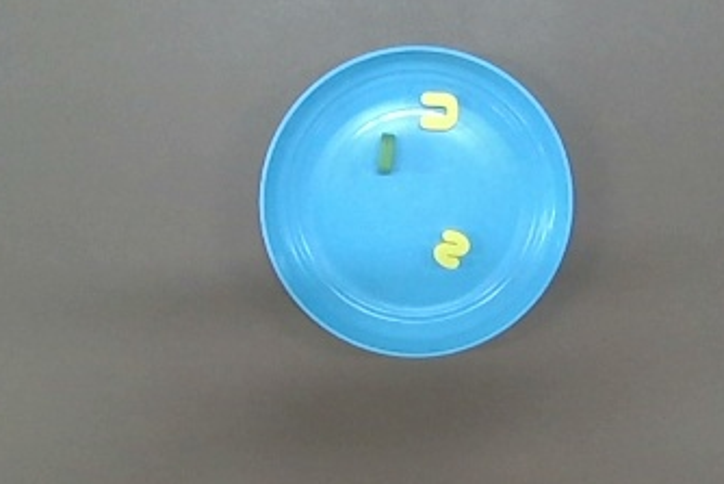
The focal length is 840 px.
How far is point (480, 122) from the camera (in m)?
0.540
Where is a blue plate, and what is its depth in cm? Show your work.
Location: (415, 205)
Edges: (416, 46), (416, 357)
Size in pixels = 357 - 46 = 311 px
Real size: about 19.8 cm
Depth = focal length * real size / size in pixels = 840 * 19.8 / 311 = 53.5 cm
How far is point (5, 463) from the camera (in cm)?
59.5
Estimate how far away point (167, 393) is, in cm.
58.3
